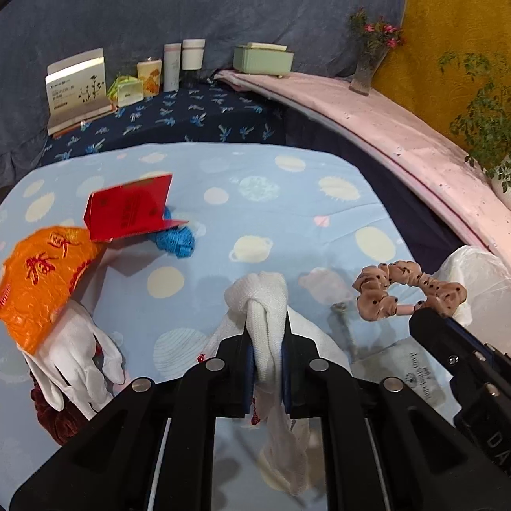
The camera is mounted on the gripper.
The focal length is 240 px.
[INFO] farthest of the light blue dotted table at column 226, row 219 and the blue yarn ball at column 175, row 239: light blue dotted table
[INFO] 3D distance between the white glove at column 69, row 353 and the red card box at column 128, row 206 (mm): 136
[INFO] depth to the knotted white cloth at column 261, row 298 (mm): 102
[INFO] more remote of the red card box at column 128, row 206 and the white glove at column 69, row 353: red card box
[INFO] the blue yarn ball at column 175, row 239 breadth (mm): 25
